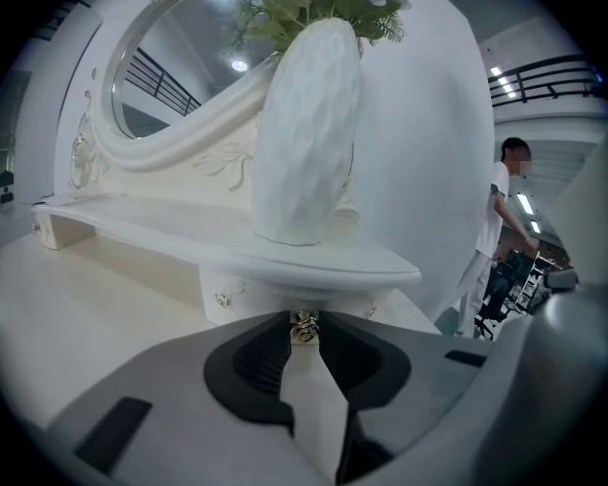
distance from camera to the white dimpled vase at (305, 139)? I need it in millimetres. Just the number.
73

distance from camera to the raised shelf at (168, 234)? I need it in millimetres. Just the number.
76

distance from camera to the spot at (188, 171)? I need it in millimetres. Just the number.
163

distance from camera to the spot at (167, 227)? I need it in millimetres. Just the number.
85

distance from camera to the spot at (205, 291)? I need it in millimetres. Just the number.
100

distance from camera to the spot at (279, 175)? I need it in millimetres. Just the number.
83

